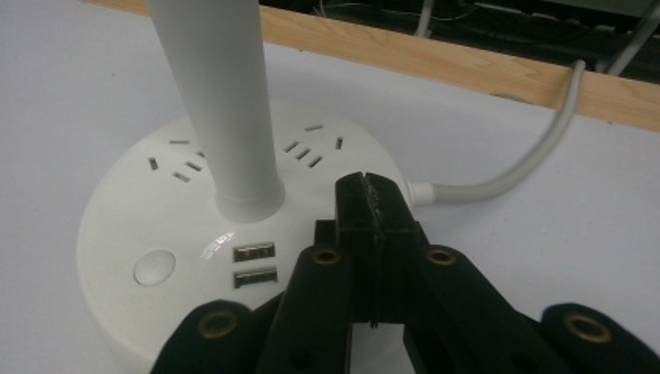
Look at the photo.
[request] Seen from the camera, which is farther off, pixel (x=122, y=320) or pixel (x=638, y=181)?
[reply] Pixel (x=638, y=181) is more distant.
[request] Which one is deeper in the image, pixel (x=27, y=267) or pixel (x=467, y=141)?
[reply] It would be pixel (x=467, y=141).
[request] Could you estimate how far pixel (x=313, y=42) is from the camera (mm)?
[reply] 295 millimetres from the camera.
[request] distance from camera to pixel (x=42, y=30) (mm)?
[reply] That's 252 millimetres.
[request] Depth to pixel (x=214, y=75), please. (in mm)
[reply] The camera is 75 millimetres from pixel (x=214, y=75).
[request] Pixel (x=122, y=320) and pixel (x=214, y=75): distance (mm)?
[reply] Straight line: 73 millimetres.
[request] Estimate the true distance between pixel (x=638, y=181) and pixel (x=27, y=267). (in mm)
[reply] About 285 millimetres, straight-line.
